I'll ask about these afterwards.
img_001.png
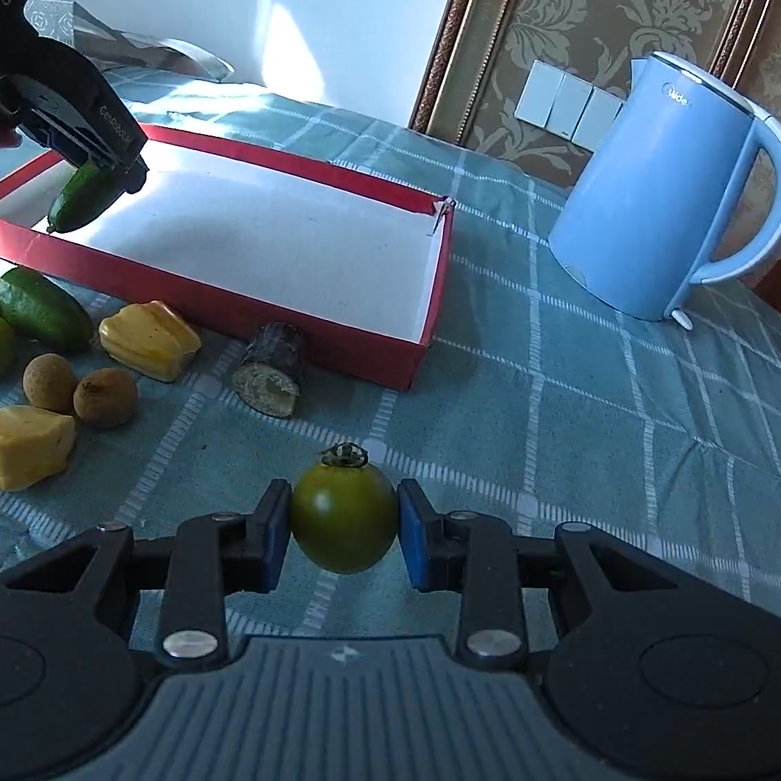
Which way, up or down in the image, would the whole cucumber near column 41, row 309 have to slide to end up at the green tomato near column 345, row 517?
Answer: down
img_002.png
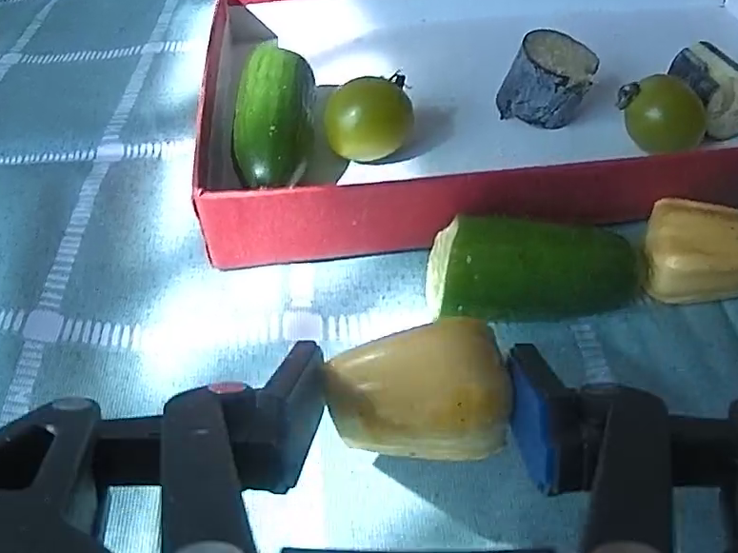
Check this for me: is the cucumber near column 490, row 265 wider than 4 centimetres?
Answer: no
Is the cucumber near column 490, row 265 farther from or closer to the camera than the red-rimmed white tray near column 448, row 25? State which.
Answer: closer
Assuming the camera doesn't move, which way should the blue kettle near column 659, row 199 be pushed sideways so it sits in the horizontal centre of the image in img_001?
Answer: left
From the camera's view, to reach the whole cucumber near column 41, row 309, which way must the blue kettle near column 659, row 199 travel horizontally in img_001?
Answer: left
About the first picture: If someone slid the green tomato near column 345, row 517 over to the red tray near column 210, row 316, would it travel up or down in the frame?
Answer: up
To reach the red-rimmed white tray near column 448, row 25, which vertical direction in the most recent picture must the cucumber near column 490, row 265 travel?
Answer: up
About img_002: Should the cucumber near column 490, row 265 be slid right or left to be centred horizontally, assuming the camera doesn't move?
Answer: left
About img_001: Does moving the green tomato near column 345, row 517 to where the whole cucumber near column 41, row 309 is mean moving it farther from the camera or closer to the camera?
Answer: farther
